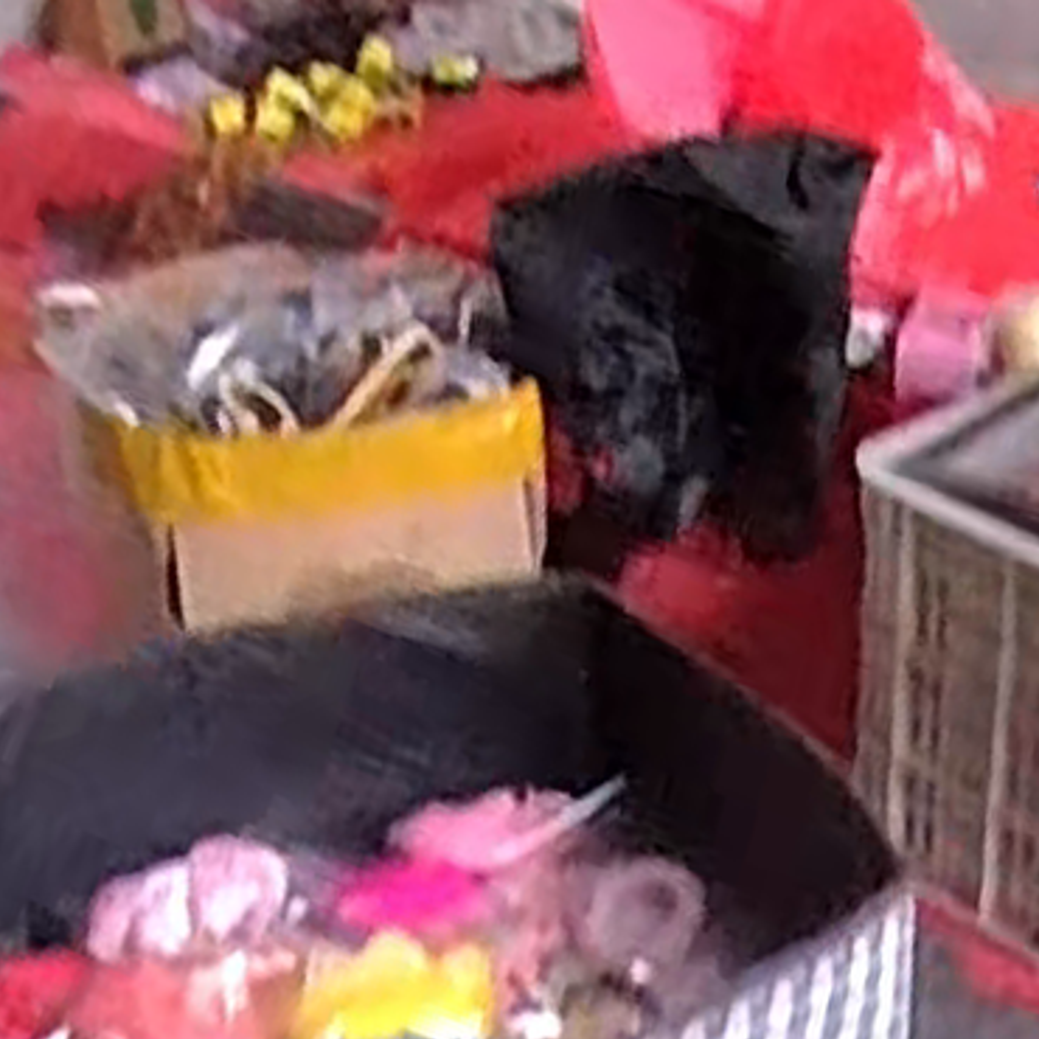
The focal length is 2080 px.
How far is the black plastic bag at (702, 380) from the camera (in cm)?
163.6
